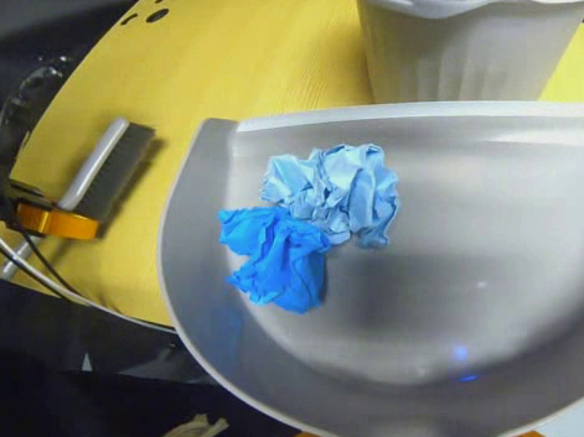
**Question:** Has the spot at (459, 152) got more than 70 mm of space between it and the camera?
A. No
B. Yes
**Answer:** B

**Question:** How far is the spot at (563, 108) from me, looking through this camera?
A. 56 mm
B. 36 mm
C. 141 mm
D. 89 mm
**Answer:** C

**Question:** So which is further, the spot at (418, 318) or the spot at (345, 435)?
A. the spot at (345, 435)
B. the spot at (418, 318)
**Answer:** B

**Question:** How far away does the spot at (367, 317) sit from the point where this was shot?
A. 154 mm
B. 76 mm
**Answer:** A

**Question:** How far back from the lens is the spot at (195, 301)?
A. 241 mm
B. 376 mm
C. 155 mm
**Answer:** C

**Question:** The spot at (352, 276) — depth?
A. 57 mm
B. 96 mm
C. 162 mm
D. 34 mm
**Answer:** C

